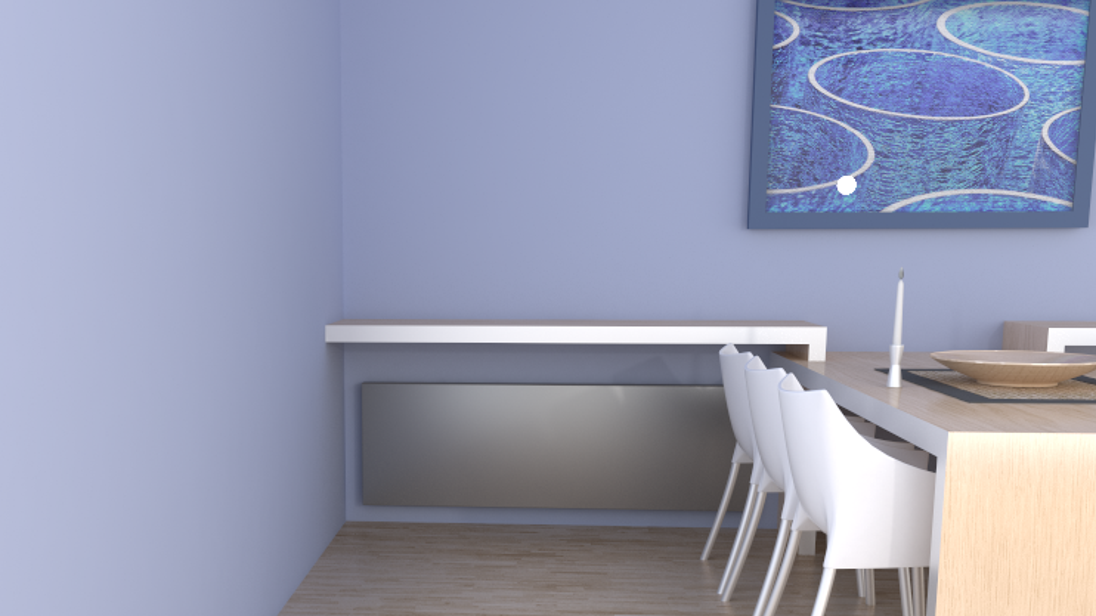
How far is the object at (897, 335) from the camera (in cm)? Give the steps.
Endpoints: (901, 270), (893, 388)
Actual size ≈ 34.4 cm
Size in the image = √((901 - 893)² + (388 - 270)²) = 118 px
Focal length ≈ 1310 px
Distance = focal length × actual size / size in the image = 1310 × 34.4 / 118 = 381.9 cm
